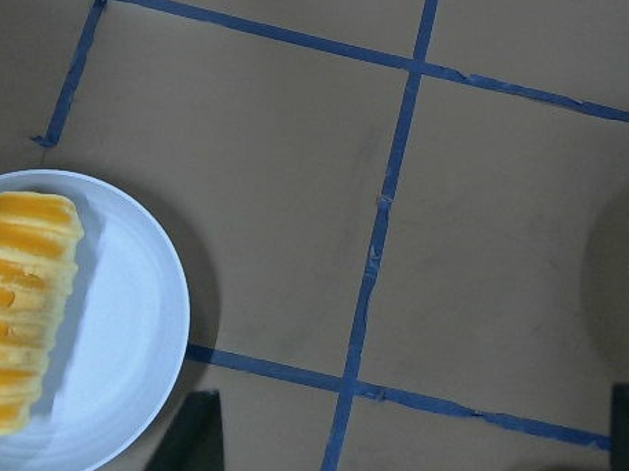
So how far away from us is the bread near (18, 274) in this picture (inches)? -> roughly 15 inches
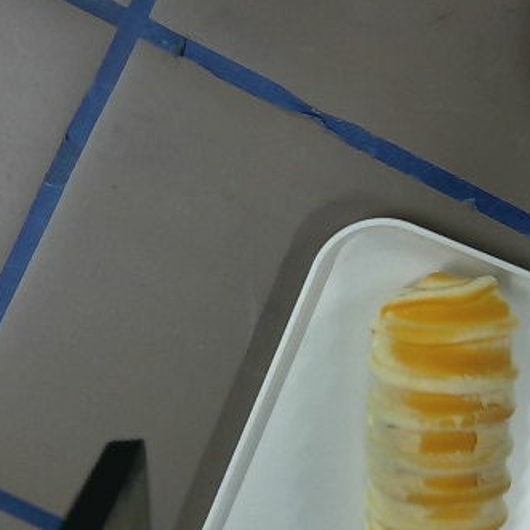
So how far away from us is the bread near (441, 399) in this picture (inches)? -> roughly 12 inches
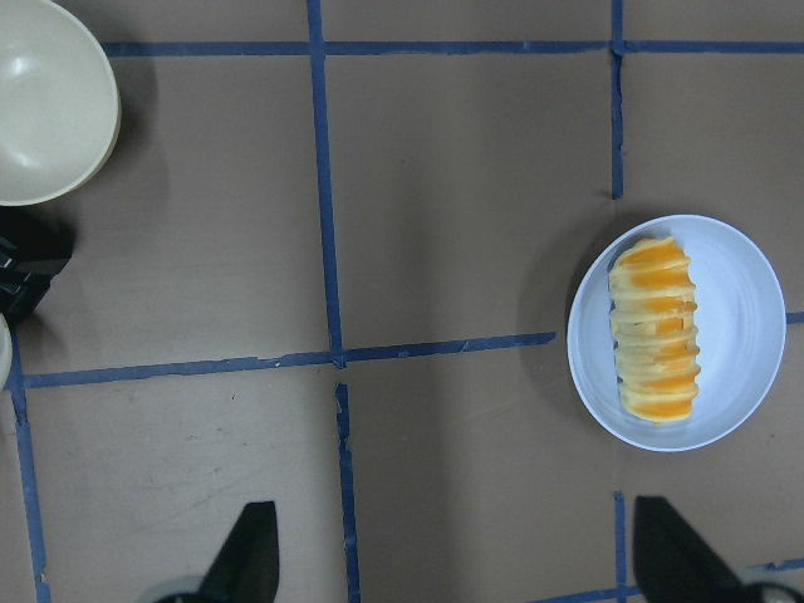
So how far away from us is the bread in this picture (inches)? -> roughly 18 inches
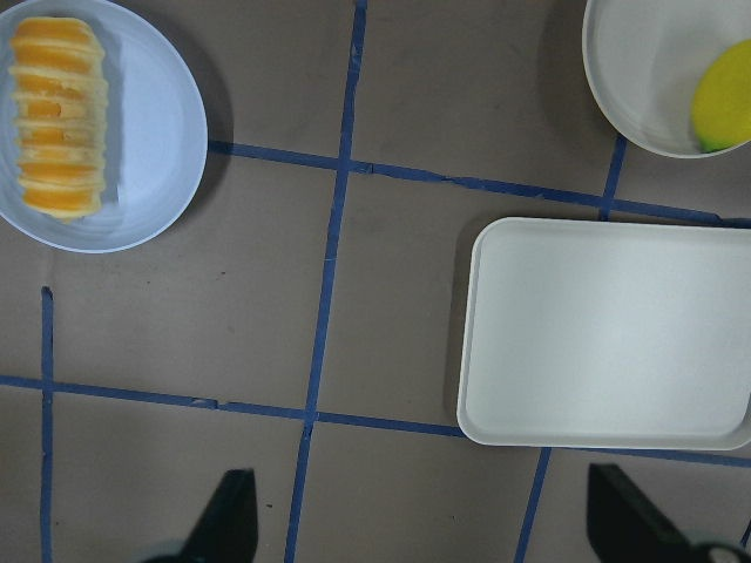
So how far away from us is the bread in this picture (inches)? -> roughly 16 inches
